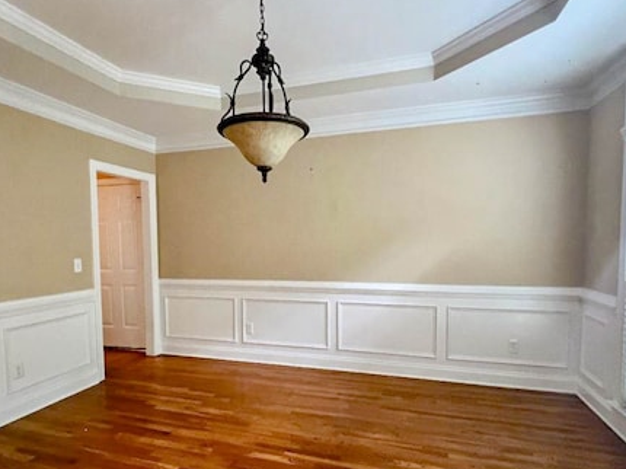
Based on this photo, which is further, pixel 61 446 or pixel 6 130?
pixel 6 130

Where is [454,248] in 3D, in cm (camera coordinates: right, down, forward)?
(134, 15, 390)

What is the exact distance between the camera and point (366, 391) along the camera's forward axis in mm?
3576

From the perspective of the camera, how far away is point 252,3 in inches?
98.4

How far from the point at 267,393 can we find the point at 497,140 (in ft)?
10.2

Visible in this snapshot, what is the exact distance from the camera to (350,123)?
4143 millimetres

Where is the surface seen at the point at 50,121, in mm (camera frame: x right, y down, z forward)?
(-2297, -971, 3427)

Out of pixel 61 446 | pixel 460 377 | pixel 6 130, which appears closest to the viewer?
pixel 61 446

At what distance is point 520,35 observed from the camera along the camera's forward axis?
2662 mm

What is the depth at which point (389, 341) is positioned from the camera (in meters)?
4.03

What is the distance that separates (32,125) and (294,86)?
87.8 inches

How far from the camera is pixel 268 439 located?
8.67ft

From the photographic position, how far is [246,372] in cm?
407

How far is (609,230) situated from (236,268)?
11.2 ft

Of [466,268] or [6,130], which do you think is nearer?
[6,130]

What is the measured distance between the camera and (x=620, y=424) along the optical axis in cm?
281

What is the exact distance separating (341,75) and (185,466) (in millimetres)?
3157

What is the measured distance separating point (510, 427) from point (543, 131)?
2507mm

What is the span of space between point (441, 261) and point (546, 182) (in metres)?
1.10

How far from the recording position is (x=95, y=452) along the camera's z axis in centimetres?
243

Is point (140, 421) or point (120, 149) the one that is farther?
point (120, 149)

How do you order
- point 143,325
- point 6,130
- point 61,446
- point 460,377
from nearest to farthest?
1. point 61,446
2. point 6,130
3. point 460,377
4. point 143,325

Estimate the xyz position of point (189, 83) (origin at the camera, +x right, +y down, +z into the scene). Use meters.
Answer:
(-1.11, -1.33, 3.62)
